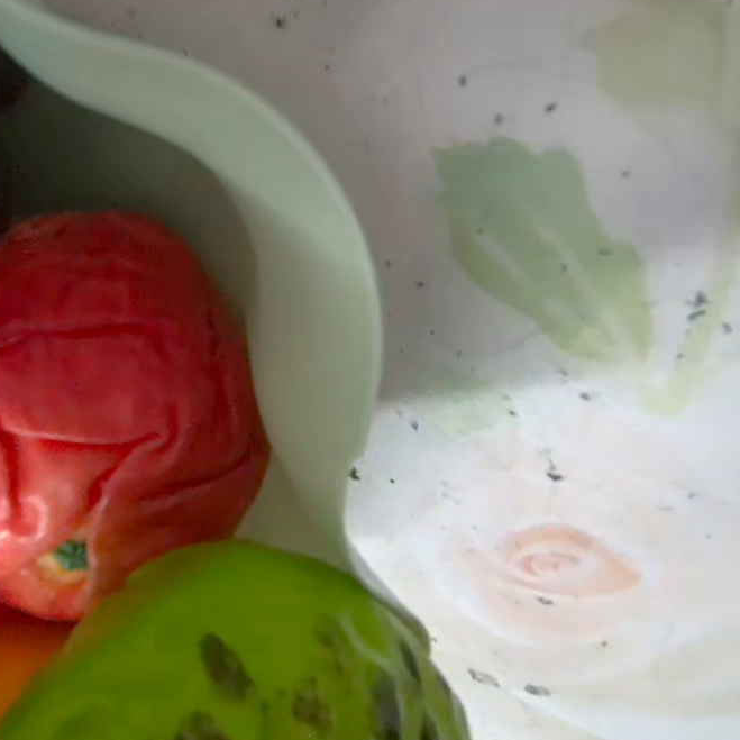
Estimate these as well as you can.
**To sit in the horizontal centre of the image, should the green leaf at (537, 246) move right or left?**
left

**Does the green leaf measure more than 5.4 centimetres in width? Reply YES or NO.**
NO

